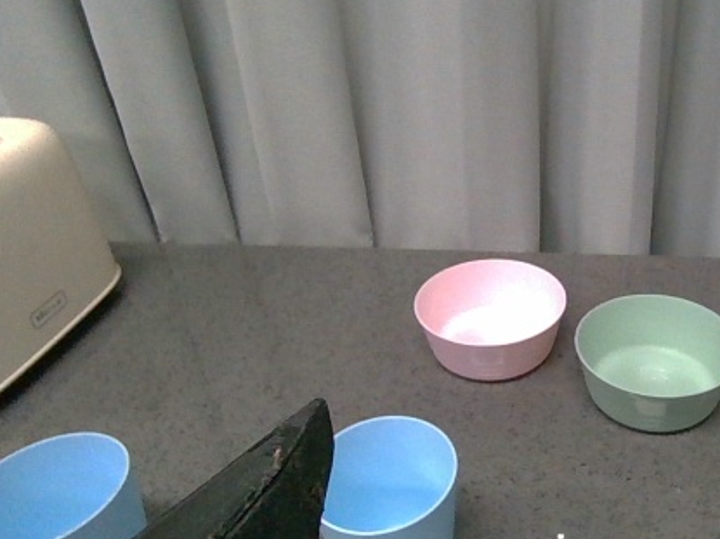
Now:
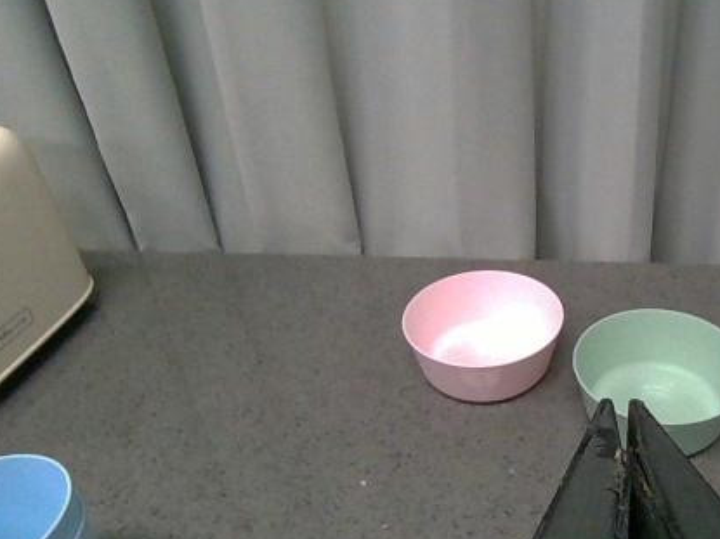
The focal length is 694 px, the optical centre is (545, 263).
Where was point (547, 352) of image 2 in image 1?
[550, 334]
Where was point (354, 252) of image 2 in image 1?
[367, 244]
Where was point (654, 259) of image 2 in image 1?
[653, 251]
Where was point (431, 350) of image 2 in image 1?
[441, 332]
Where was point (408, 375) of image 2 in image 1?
[419, 356]
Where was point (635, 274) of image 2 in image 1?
[635, 266]
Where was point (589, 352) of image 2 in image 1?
[589, 335]
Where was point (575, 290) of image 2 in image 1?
[577, 280]
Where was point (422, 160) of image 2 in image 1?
[432, 155]
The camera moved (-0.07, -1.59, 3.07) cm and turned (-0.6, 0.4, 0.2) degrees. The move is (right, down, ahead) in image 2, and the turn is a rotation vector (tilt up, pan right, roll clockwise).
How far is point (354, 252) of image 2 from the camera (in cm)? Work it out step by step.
In image 1: (367, 244)
Lens distortion: small
Corrected for the turn = (367, 244) rotated by (0.6, -0.4, -0.2) degrees = (362, 237)
Shift in y = 237 - 252 = -15 px
Pixels from centre = 237 - 263 = -26 px
Depth = (focal length * move down - pixels from centre * move ahead) / shift = (694 * (-1.59) - (-26) * 3.07) / (-15) = (-1103.46 - (-79.82)) / (-15) = -1023.64 / (-15) = 68.2 cm
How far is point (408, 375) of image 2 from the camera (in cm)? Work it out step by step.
In image 1: (419, 356)
Lens distortion: small
Corrected for the turn = (419, 356) rotated by (0.6, -0.4, -0.2) degrees = (414, 349)
Shift in y = 349 - 375 = -26 px
Pixels from centre = 349 - 263 = 86 px
Depth = (focal length * move down - pixels from centre * move ahead) / shift = (694 * (-1.59) - 86 * 3.07) / (-26) = (-1103.46 - 264.02) / (-26) = -1367.48 / (-26) = 52.6 cm
